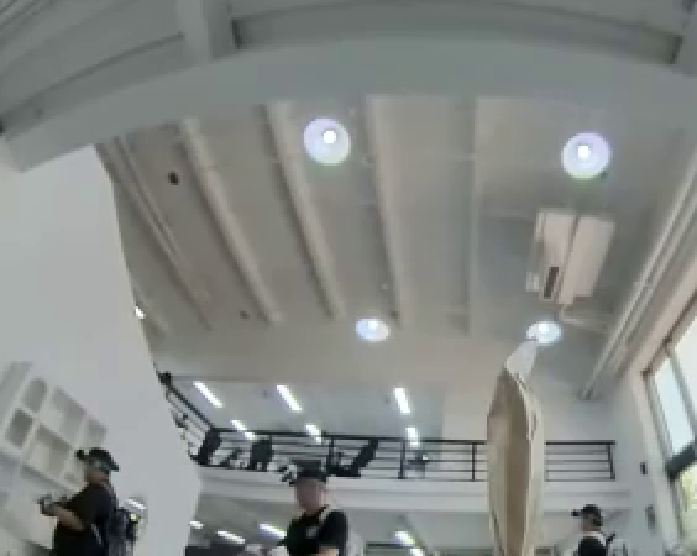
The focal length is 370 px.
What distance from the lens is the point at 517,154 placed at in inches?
181.89

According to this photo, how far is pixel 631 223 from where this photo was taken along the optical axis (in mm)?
4389

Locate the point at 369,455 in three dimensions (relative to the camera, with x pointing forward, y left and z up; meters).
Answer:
(6.280, -0.218, -3.097)

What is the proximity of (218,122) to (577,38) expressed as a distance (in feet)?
17.820

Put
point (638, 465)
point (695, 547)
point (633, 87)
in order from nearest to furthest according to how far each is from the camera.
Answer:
point (633, 87) < point (695, 547) < point (638, 465)

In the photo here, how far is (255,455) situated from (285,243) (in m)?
3.923

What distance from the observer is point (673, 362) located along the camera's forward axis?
3859 millimetres

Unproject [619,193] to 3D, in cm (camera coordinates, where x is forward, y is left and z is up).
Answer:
(425.0, -346.4, 135.8)

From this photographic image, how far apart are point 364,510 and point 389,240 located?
4.391m

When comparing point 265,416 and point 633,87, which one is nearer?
point 633,87

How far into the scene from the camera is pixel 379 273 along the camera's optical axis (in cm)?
693.5

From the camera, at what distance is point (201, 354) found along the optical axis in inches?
314.44

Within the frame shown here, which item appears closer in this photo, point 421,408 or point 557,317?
point 557,317

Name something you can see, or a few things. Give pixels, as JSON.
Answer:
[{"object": "tan paper-wrapped toothbrush", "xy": [512, 492]}]

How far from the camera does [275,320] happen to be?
8046 mm

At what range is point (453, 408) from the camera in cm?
606.6

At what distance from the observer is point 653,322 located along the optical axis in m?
4.085

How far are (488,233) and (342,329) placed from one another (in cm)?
351.9
